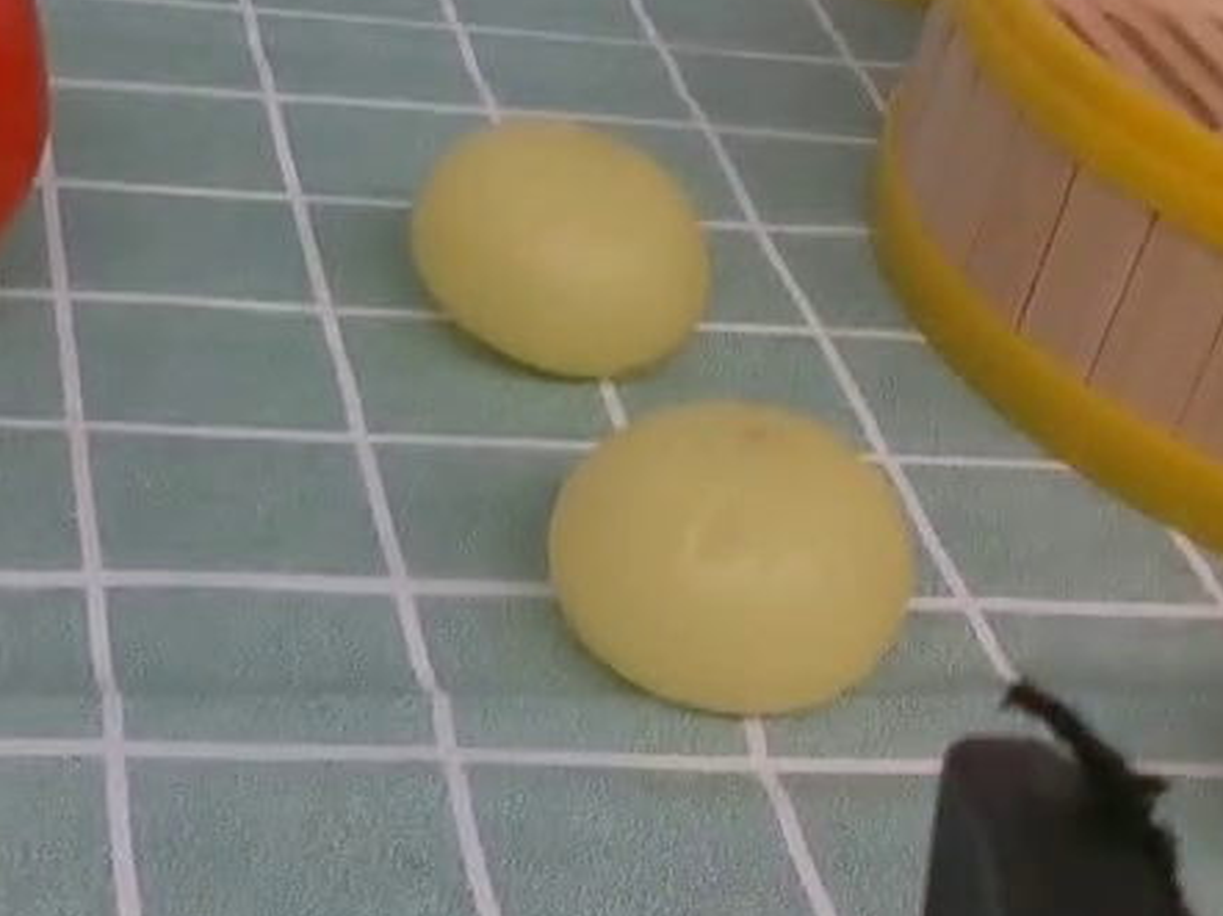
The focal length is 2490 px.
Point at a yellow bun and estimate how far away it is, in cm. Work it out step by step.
Location: (560, 255)
Endpoints: (423, 186), (701, 310)
Size in pixels = √((701 - 423)² + (310 - 186)²) = 304 px
Physical size ≈ 5.5 cm
Distance = focal length × physical size / size in pixels = 2490 × 5.5 / 304 = 45.0 cm
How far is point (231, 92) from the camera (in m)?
0.529
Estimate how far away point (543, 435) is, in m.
0.441
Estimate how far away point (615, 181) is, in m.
0.451
